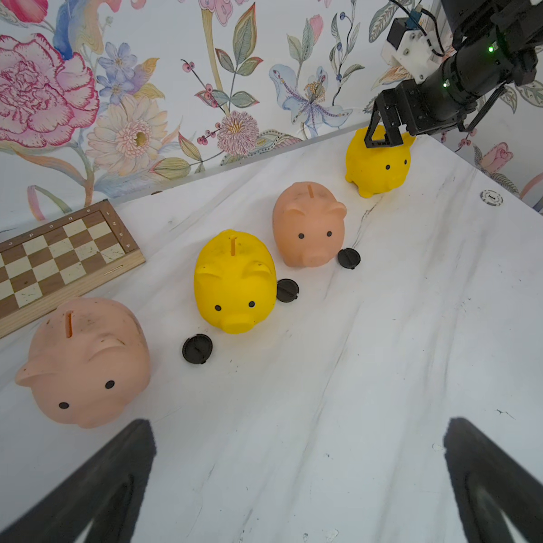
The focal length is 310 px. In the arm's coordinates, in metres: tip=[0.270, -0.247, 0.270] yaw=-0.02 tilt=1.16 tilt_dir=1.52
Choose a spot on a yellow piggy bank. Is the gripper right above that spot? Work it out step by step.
Yellow piggy bank: pixel (236, 276)
Where the gripper would land: (285, 500)
Offset right in the picture ≈ -0.059 m
Offset up in the picture ≈ 0.177 m
Picture right, in the arm's axes = (cos(yaw), sin(yaw)) = (cos(-0.02), sin(-0.02)) = (1.000, -0.020)
Picture up, in the arm's axes = (-sin(yaw), cos(yaw)) = (0.020, 1.000)
Move = offset right * picture right + offset up * picture up = -0.059 * (1.000, -0.020) + 0.177 * (0.020, 1.000) = (-0.055, 0.178) m
New position = tip + move = (0.270, -0.247) + (-0.055, 0.178) = (0.215, -0.069) m
Distance to move = sqrt((-0.055)^2 + 0.178^2) = 0.186 m
Lined up (within 0.02 m)? 0.186 >= 0.02, so no
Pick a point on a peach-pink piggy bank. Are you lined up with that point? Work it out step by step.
Peach-pink piggy bank: pixel (85, 372)
Where the gripper would land: (285, 500)
Offset right in the picture ≈ -0.177 m
Offset up in the picture ≈ 0.079 m
Picture right, in the arm's axes = (cos(yaw), sin(yaw)) = (cos(-0.02), sin(-0.02)) = (1.000, -0.020)
Picture up, in the arm's axes = (-sin(yaw), cos(yaw)) = (0.020, 1.000)
Move = offset right * picture right + offset up * picture up = -0.177 * (1.000, -0.020) + 0.079 * (0.020, 1.000) = (-0.175, 0.083) m
New position = tip + move = (0.270, -0.247) + (-0.175, 0.083) = (0.095, -0.164) m
Distance to move = sqrt((-0.175)^2 + 0.083^2) = 0.194 m
Lined up (within 0.02 m)? 0.194 >= 0.02, so no
